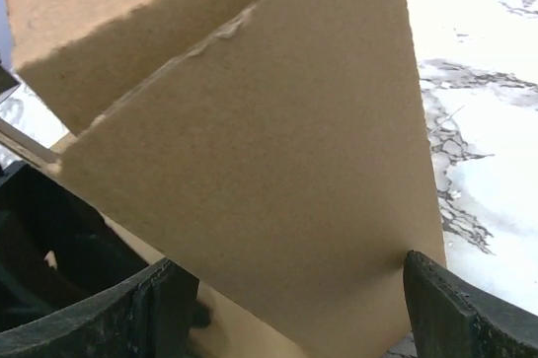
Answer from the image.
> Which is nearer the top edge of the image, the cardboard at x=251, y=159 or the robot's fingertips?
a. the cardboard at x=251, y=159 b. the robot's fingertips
a
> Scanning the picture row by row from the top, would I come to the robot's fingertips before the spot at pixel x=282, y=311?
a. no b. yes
b
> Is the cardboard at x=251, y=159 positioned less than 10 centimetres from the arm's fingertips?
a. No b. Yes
b
